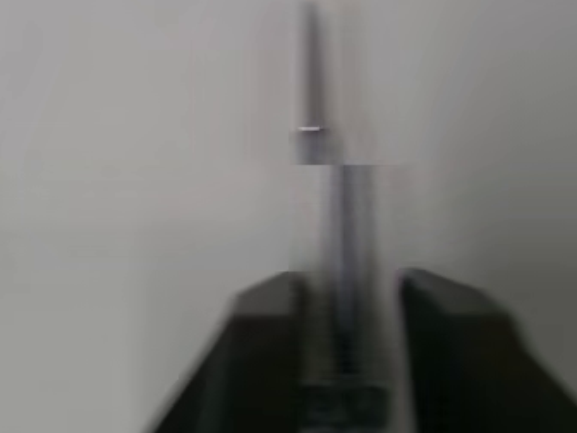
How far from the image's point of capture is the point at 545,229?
0.353ft

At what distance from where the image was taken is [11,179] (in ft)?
0.392

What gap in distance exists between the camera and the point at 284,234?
10.9 cm

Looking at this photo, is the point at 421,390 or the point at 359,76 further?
the point at 359,76

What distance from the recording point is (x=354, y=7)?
0.406 feet

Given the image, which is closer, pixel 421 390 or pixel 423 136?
pixel 421 390

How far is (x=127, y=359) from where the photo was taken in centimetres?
10.6

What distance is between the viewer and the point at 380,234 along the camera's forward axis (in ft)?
0.353

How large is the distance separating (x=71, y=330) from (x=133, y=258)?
1.5 cm

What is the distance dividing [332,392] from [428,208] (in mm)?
35

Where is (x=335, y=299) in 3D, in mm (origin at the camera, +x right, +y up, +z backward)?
(7, -13, -103)

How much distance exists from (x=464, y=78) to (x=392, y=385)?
0.182 ft

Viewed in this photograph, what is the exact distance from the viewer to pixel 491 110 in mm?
116

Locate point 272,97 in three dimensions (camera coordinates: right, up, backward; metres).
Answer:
(-0.003, 0.021, -0.119)

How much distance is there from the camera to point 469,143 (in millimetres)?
114

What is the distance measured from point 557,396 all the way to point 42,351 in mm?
79

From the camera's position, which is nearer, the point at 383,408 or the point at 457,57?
the point at 383,408

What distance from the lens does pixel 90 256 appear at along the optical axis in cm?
11.3

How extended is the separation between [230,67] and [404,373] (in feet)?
0.201

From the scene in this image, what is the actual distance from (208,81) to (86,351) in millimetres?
51

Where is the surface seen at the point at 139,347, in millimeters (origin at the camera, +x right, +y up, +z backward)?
(-24, -21, -107)
